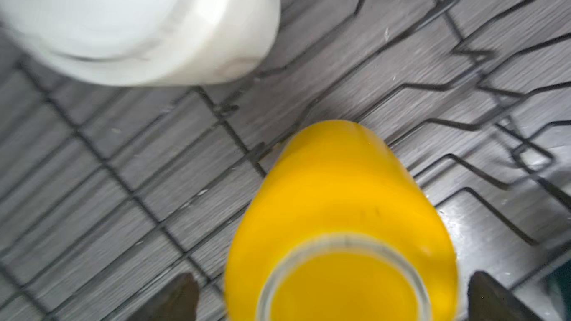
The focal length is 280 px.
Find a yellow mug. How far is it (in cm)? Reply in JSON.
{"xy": [340, 272], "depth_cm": 7.4}
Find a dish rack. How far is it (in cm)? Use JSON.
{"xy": [485, 63], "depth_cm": 19.0}
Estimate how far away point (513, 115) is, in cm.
19.6
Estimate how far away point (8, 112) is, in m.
0.191
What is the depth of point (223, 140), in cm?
19.3
